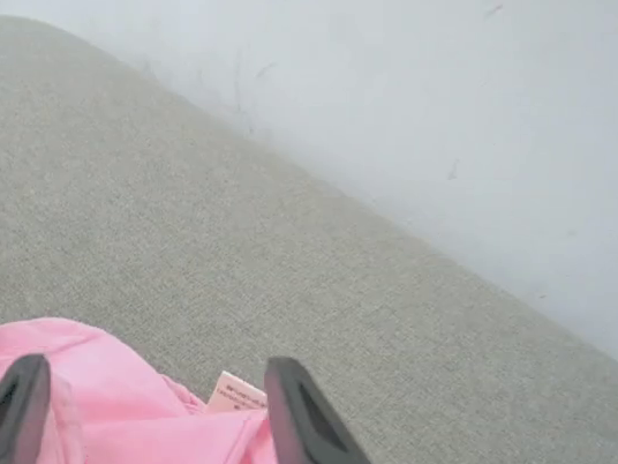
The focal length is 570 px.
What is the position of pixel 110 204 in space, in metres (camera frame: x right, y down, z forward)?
(-0.130, -0.020, 0.366)

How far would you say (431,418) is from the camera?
308mm

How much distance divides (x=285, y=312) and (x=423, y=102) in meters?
0.292

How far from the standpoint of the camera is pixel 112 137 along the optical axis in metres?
0.441

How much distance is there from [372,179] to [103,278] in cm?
36.2

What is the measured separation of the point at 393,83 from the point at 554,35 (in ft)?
0.431

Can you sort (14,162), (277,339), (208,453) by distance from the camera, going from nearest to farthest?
1. (208,453)
2. (277,339)
3. (14,162)

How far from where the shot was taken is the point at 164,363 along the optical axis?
0.911ft

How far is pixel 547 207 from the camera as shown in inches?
20.75

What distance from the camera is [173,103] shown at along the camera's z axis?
0.540 m

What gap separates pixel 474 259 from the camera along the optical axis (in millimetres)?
583

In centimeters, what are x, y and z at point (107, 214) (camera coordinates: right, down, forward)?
(-12.9, -1.3, 35.7)

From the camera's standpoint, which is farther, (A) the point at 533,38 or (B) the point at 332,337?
(A) the point at 533,38

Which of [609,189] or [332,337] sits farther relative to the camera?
[609,189]

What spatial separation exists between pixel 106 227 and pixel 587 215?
1.233 ft

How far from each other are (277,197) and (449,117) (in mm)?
187

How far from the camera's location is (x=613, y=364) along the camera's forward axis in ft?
1.382

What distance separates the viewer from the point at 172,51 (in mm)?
720

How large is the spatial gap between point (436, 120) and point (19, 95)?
364 millimetres

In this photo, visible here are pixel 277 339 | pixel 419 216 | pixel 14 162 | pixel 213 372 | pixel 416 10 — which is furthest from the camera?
pixel 419 216

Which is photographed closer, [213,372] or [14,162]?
[213,372]

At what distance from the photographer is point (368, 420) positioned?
0.291 metres

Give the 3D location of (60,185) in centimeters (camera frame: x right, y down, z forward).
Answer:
(-16.7, -3.4, 36.9)
